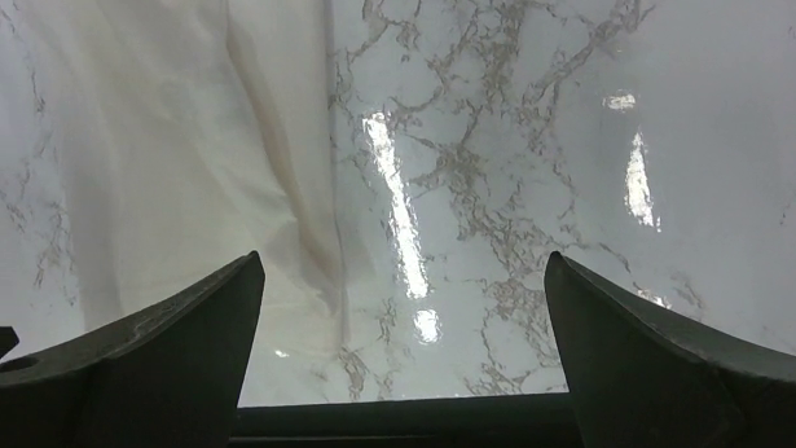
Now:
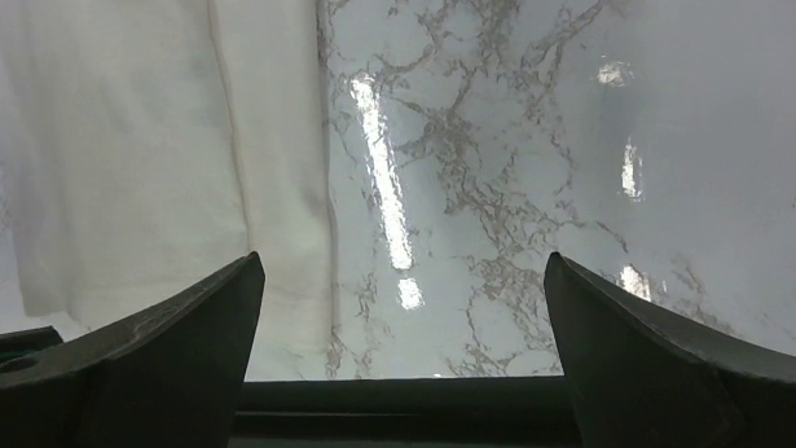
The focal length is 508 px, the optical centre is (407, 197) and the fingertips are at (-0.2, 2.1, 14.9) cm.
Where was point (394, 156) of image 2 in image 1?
[409, 187]
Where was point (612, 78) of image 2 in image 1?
[606, 112]
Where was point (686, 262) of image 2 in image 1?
[686, 278]
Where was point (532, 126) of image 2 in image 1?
[535, 157]
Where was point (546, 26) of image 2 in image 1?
[543, 67]
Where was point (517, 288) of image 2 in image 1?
[528, 308]
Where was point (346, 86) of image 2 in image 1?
[364, 125]
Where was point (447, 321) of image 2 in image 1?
[463, 342]
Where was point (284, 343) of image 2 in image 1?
[309, 367]
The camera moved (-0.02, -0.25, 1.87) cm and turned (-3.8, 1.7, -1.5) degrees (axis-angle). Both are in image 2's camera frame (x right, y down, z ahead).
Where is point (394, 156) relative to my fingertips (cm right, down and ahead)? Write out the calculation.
In image 1: (409, 187)
Lens distortion: small
Without the rotation = (409, 187) rotated by (3.8, -1.7, 1.5) degrees = (395, 153)
Disparity in y = 153 - 156 = -3 px, too small to triangulate
Depth ≈ 21.8 cm
Right of the camera = (x - centre x) · depth / focal length = (394 - 407) · 21.8 / 508 = -0.6 cm
Down from the camera = (y - centre y) · depth / focal length = (156 - 197) · 21.8 / 508 = -1.8 cm
Offset = (right, down, depth) - fingertips = (-0.6, -1.8, 21.8) - (-0.2, 2.1, 14.9) = (-0.4, -3.9, 6.9) cm
Between the fingers? no
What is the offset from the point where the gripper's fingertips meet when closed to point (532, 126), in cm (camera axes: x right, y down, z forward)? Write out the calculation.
In image 1: (535, 157)
Lens distortion: small
Without the rotation = (535, 157) rotated by (3.8, -1.7, 1.5) degrees = (521, 126)
Disparity in x = 521 - 532 = -11 px
Pixels from centre = 521 - 407 = 114 px
Depth = (focal length · move right - pixels from centre · move ahead) / disparity = (508 · (-0.02) - 114 · 1.87) / (-11) = (-10.16 - 213.18) / (-11) = -223.34 / (-11) = 20.3 cm
Right of the camera = (x - centre x) · depth / focal length = (532 - 407) · 20.3 / 508 = 5.0 cm
Down from the camera = (y - centre y) · depth / focal length = (126 - 197) · 20.3 / 508 = -2.8 cm
Offset = (right, down, depth) - fingertips = (5.0, -2.8, 20.3) - (-0.2, 2.1, 14.9) = (5.2, -4.9, 5.4) cm
Between the fingers? no
